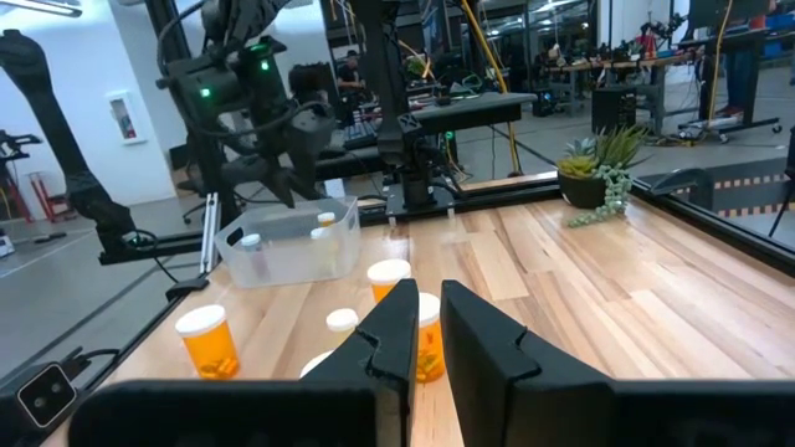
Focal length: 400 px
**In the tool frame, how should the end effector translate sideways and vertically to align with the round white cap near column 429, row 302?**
right: 18mm, then down: 130mm

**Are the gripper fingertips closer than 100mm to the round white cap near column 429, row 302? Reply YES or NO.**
NO

